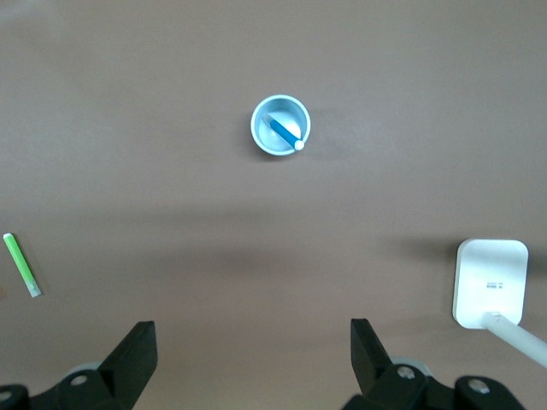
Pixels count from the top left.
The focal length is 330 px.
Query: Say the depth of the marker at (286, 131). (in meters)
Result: 0.529 m
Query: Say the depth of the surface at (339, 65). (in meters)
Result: 0.570 m
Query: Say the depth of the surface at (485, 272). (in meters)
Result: 0.593 m
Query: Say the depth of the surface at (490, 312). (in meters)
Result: 0.600 m
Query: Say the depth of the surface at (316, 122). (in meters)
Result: 0.584 m
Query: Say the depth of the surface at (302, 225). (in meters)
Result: 0.608 m
